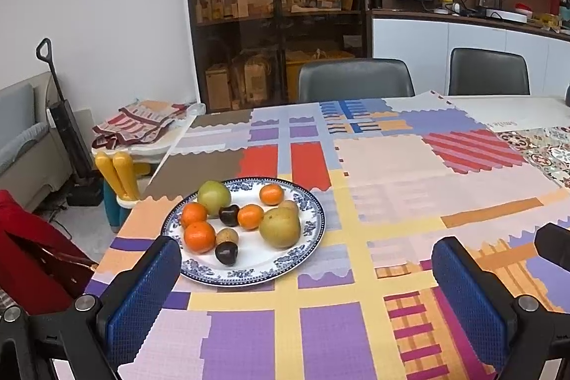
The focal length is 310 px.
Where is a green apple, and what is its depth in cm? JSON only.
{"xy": [213, 196], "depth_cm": 39.8}
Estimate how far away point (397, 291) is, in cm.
28.8
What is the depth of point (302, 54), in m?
1.466
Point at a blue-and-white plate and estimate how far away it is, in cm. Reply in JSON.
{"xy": [304, 241], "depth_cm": 35.4}
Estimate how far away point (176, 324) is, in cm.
25.6
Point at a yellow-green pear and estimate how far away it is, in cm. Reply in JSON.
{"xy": [280, 228], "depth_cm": 33.6}
